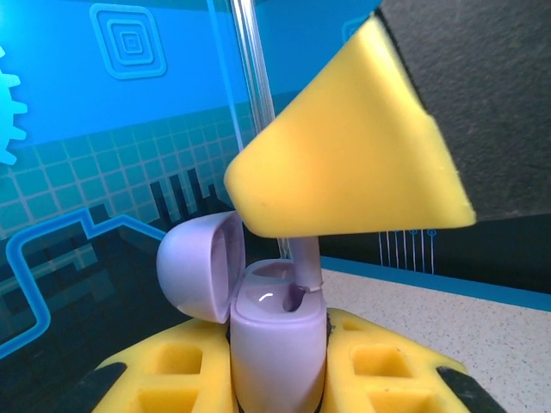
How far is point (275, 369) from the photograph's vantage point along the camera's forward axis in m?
0.061

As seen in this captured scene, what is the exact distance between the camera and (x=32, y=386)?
0.477 meters

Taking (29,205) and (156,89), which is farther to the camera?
(156,89)

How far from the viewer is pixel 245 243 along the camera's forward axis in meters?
0.808

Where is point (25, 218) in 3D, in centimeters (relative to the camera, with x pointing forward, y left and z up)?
(46.4, 35.0, -1.8)

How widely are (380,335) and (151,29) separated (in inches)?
26.47

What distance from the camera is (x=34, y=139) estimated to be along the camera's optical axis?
46.9 cm

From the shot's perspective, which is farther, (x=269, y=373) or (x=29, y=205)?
(x=29, y=205)

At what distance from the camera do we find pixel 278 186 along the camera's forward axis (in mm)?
61

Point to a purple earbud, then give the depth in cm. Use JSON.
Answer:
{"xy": [305, 261], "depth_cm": 7.0}

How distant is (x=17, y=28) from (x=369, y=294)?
709 mm

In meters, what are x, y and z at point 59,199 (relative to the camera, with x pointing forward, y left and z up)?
(0.496, 0.322, 0.010)

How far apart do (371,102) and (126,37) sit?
2.093 ft

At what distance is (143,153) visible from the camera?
0.595 meters

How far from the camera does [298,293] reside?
7.2cm

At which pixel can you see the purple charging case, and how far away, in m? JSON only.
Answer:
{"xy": [277, 344], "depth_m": 0.060}

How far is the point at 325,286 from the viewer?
720 mm

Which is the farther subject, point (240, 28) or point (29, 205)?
point (240, 28)

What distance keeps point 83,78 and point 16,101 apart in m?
0.099
